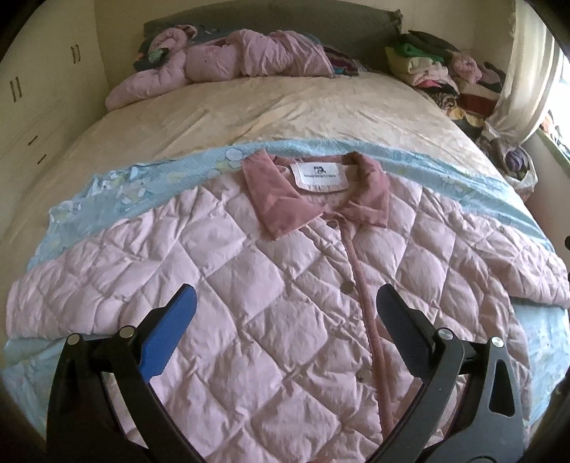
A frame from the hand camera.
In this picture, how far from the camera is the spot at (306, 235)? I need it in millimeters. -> 263 millimeters
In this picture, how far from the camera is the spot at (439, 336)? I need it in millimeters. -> 58 millimeters
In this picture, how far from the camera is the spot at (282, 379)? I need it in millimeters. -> 161 millimeters
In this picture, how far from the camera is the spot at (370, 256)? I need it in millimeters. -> 246 millimeters
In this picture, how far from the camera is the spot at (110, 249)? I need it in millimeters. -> 231 millimeters
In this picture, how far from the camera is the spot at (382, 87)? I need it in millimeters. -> 906 millimeters
